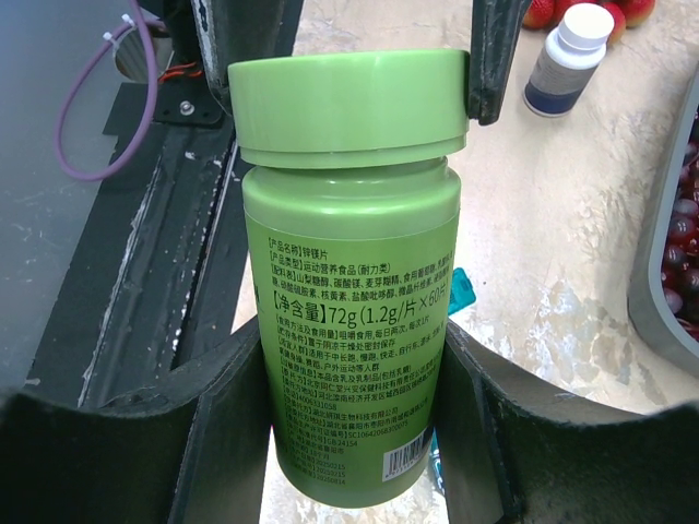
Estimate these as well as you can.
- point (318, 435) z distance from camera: 4 in
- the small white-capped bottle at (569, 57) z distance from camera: 14 in
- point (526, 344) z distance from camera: 13 in
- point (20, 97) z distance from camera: 17 in
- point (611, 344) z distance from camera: 13 in
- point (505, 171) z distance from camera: 15 in
